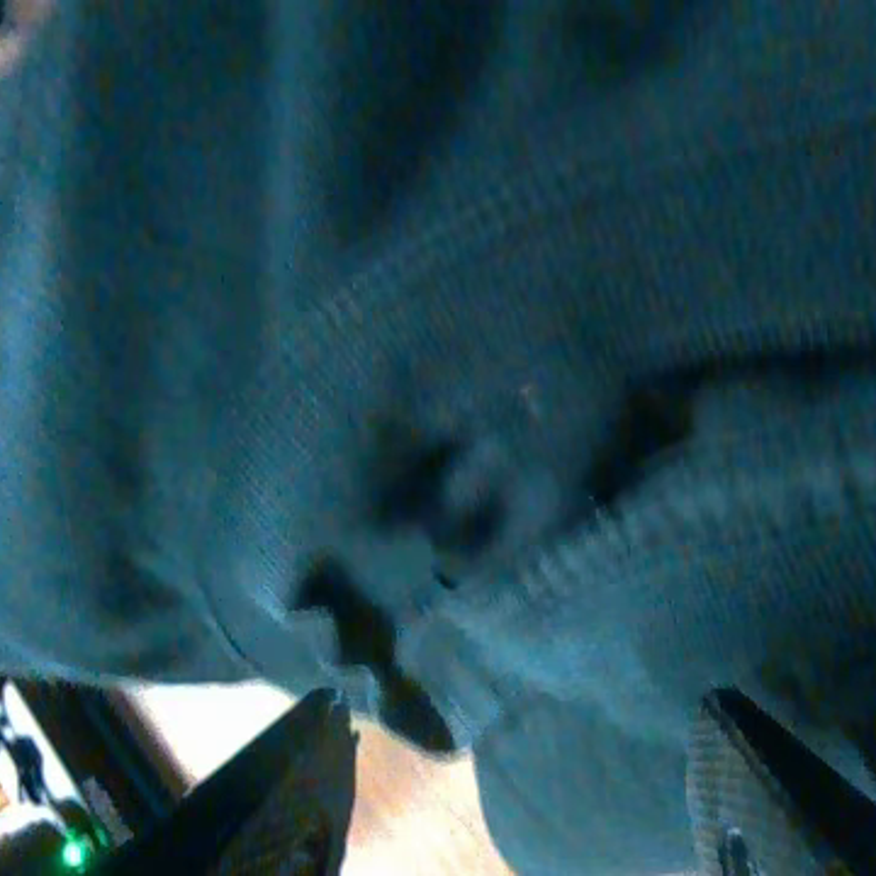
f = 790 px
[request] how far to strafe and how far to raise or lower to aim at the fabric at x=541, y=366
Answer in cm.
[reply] 0.2 right, 4.1 up
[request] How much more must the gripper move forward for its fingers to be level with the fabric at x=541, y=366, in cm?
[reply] 1.2
